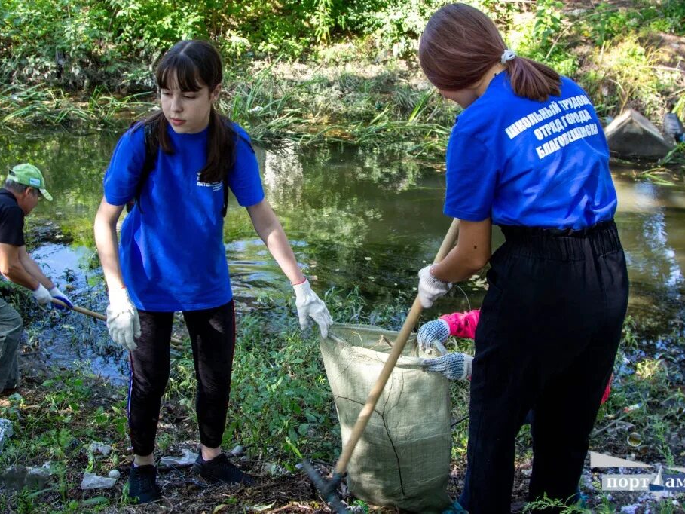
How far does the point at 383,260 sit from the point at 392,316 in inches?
48.5

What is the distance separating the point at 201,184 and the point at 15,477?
1.33 metres

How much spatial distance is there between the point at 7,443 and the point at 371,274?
3030 millimetres

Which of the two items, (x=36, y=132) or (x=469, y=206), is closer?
(x=469, y=206)

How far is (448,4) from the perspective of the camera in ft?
7.09

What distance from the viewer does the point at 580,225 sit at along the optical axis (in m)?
2.04

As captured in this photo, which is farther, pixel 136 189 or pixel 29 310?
pixel 29 310

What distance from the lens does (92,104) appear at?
34.3 ft

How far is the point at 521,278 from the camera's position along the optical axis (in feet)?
6.86

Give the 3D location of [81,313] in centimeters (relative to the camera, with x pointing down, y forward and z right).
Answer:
(36, 468, -165)

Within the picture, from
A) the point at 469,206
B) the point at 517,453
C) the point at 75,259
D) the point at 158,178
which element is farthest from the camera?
the point at 75,259

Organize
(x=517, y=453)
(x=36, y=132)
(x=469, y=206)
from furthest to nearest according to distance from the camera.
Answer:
(x=36, y=132)
(x=517, y=453)
(x=469, y=206)

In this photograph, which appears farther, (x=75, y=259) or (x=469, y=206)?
(x=75, y=259)

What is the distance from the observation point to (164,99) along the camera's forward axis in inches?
96.3

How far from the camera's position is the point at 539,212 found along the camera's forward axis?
2.03 m

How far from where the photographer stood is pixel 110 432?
3.35m

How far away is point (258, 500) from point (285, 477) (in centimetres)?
22

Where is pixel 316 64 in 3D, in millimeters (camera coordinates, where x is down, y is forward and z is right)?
(-3090, 11865, -423)

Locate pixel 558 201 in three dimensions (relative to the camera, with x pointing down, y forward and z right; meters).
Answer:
(-0.15, 2.02, 0.59)

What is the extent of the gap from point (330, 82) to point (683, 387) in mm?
8025

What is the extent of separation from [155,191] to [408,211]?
16.1 feet

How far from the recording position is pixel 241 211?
6.98 m

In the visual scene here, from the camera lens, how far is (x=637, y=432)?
11.3 feet
